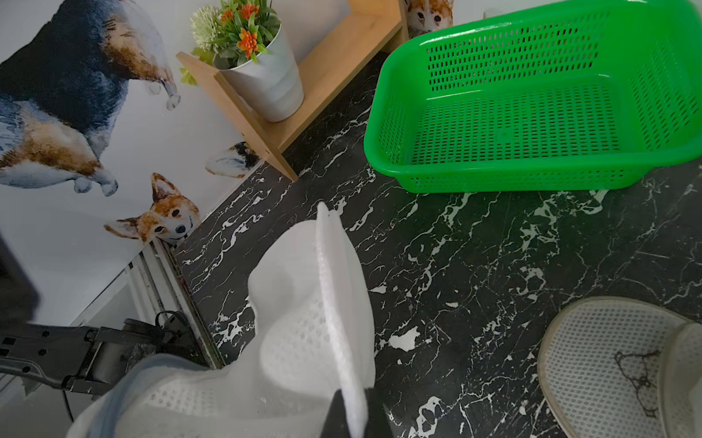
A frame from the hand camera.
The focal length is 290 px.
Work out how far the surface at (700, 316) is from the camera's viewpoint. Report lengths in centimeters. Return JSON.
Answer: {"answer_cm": 28.2}
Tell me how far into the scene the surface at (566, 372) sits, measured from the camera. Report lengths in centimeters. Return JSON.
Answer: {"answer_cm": 29.0}
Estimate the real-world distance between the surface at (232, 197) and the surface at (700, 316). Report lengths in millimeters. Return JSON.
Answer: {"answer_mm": 707}
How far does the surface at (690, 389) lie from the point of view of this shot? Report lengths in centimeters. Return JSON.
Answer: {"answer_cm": 22.7}
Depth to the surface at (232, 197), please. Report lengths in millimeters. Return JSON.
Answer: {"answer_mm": 623}
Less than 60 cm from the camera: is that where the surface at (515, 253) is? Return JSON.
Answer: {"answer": true}
